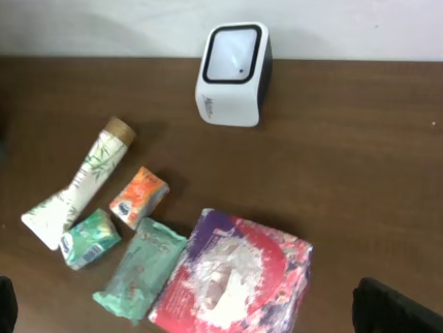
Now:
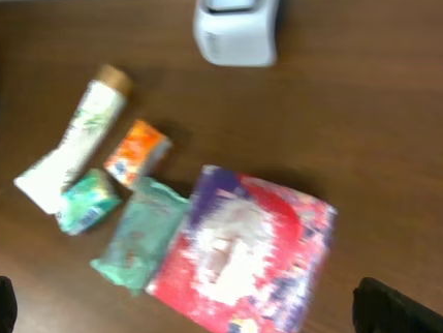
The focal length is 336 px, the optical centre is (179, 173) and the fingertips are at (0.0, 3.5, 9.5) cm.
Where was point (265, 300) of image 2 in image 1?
[256, 324]
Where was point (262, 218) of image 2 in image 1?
[253, 253]
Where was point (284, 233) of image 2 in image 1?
[271, 266]
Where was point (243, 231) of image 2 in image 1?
[237, 264]
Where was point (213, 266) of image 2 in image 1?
[210, 294]
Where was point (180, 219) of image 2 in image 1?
[179, 255]
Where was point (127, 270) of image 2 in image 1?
[129, 301]
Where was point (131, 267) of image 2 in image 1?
[133, 299]
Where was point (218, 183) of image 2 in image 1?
[214, 223]
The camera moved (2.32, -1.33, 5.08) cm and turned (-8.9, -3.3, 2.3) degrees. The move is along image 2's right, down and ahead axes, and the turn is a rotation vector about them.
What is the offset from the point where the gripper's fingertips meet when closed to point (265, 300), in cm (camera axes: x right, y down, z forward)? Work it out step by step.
Same point in image 1: (256, 324)
Lens distortion: small
With the camera's turn undone = (256, 324) rotated by (8.9, 3.3, -2.3) degrees = (277, 263)
Disparity in y = 263 - 300 = -37 px
Pixels from centre = 263 - 173 = 90 px
Depth = (focal length * move down - pixels from centre * move ahead) / disparity = (336 * (-1.33) - 90 * 5.08) / (-37) = (-446.88 - 457.2) / (-37) = -904.08 / (-37) = 24.4 cm
Right of the camera = (x - centre x) * depth / focal length = (265 - 179) * 24.4 / 336 = 6.2 cm
Down from the camera = (y - centre y) * depth / focal length = (300 - 173) * 24.4 / 336 = 9.2 cm
From the fingertips = (right, down, depth) - fingertips = (6.2, 9.2, 24.4) - (0.0, 3.5, 9.5) = (6.2, 5.7, 14.9) cm
Between the fingers? no
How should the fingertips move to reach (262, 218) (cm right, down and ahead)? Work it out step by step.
Same point in image 1: (253, 253)
Lens distortion: small
With the camera's turn undone = (253, 253) rotated by (8.9, 3.3, -2.3) degrees = (274, 197)
Disparity in y = 197 - 218 = -21 px
Pixels from centre = 197 - 173 = 24 px
Depth = (focal length * move down - pixels from centre * move ahead) / disparity = (336 * (-1.33) - 24 * 5.08) / (-21) = (-446.88 - 121.92) / (-21) = -568.8 / (-21) = 27.1 cm
Right of the camera = (x - centre x) * depth / focal length = (262 - 179) * 27.1 / 336 = 6.7 cm
Down from the camera = (y - centre y) * depth / focal length = (218 - 173) * 27.1 / 336 = 3.6 cm
From the fingertips = (right, down, depth) - fingertips = (6.7, 3.6, 27.1) - (0.0, 3.5, 9.5) = (6.7, 0.1, 17.6) cm
Between the fingers? no
